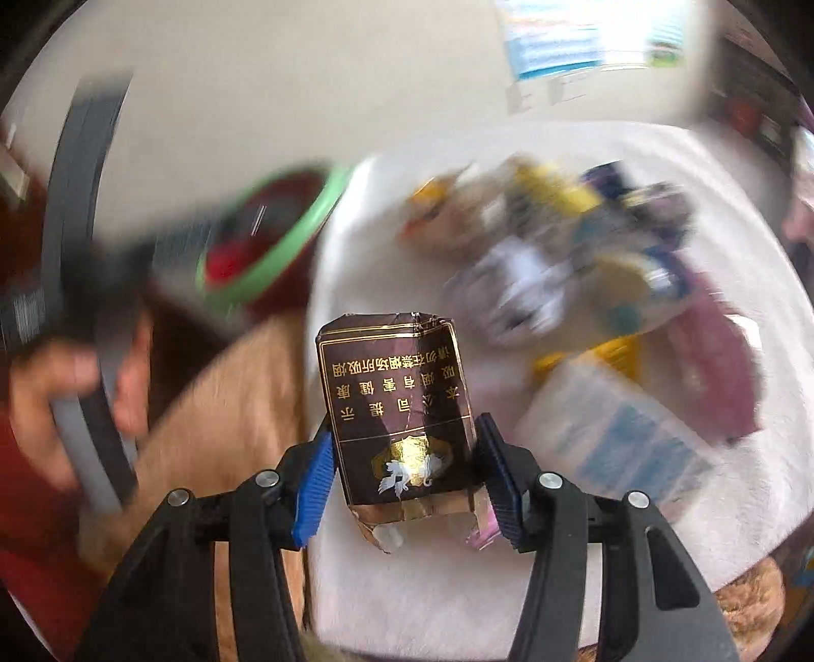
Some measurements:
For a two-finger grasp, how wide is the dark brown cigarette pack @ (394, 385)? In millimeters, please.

approximately 46 mm

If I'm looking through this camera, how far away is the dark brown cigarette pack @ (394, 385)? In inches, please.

approximately 4.1 in

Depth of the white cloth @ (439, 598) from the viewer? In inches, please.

approximately 5.5 in

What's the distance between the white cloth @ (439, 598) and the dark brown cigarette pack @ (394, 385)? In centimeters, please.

approximately 14.4 cm

